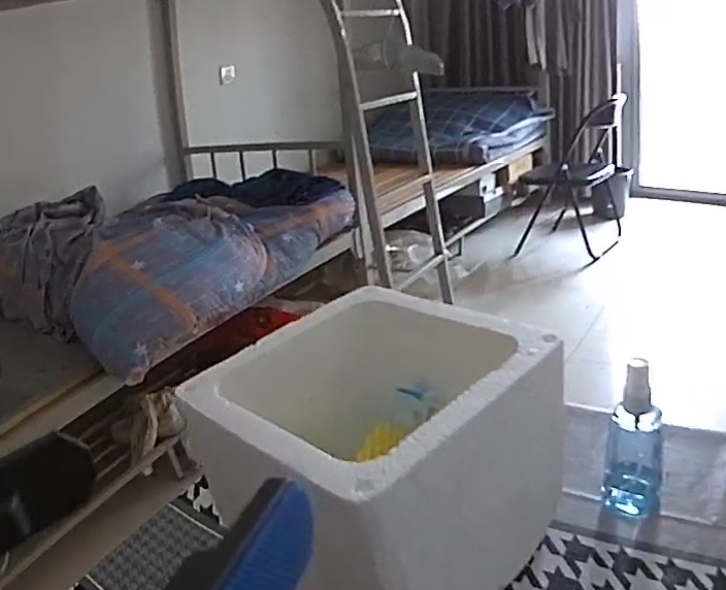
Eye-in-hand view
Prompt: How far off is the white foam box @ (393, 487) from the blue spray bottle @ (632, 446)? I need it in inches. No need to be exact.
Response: 9 in

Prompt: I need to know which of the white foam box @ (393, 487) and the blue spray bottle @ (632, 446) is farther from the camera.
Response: the blue spray bottle

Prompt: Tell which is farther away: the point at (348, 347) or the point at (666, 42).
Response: the point at (666, 42)

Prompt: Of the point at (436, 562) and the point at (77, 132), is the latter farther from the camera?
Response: yes

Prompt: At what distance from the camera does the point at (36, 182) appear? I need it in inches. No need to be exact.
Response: 85 in

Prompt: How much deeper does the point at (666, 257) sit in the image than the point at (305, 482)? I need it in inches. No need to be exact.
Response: 98 in

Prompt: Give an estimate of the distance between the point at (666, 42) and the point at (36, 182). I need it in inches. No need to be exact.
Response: 133 in

